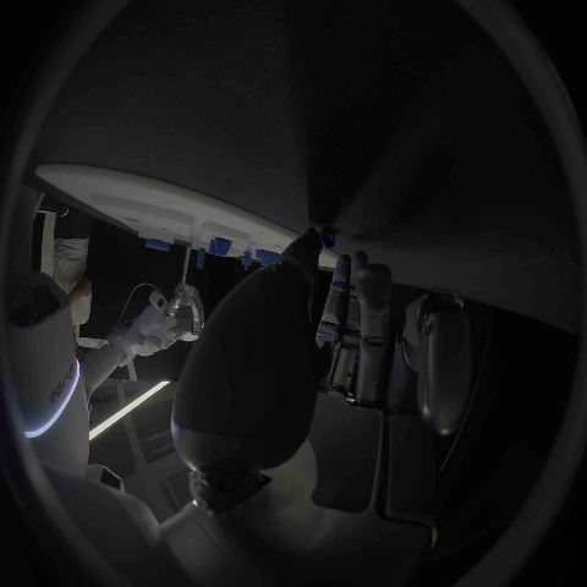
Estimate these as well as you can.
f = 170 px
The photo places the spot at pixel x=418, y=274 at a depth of 186 mm.
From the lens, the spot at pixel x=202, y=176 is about 81 mm away.
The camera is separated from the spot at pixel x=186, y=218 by 139 mm.
